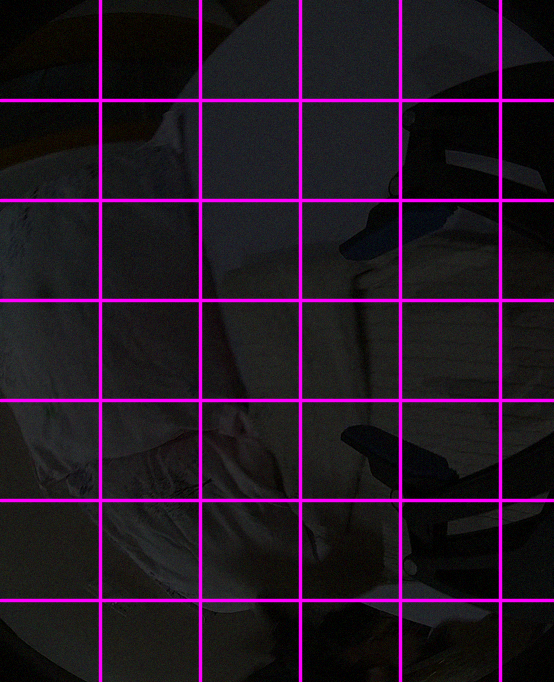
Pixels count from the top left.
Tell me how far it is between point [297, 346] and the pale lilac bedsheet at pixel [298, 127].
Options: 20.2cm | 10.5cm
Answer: 20.2cm
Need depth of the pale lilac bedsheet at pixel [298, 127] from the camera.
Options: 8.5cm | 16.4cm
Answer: 16.4cm
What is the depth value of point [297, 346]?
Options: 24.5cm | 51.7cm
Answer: 24.5cm
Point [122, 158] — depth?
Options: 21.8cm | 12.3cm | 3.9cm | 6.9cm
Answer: 21.8cm
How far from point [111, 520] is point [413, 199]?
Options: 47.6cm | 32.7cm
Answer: 47.6cm
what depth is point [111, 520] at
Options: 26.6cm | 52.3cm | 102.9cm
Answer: 26.6cm
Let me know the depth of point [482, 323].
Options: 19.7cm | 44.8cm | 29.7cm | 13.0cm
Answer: 13.0cm
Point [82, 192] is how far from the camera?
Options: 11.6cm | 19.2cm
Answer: 19.2cm
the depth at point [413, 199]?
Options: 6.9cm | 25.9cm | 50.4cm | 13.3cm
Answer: 6.9cm
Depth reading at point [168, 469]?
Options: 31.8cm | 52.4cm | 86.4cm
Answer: 31.8cm
